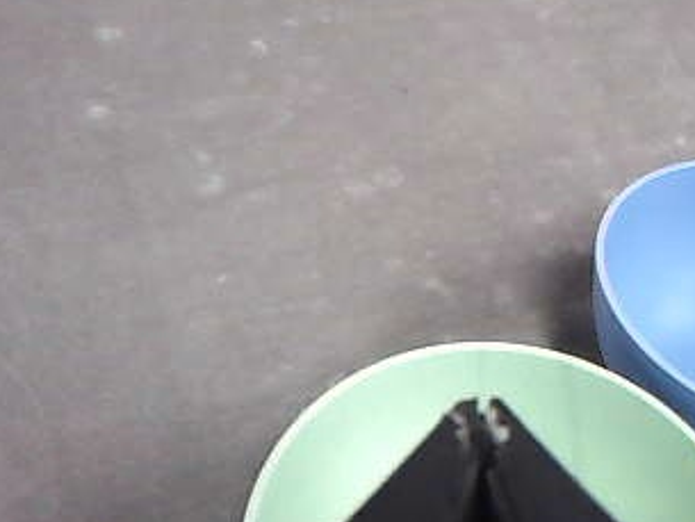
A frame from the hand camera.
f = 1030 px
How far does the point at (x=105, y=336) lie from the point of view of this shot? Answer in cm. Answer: ~44.9 cm
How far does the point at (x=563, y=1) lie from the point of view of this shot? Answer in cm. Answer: ~67.1 cm
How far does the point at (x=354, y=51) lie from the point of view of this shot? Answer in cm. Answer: ~61.4 cm
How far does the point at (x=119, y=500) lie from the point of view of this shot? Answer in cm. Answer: ~39.2 cm
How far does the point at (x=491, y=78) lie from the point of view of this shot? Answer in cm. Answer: ~60.1 cm
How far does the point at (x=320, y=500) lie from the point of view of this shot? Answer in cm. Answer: ~33.4 cm
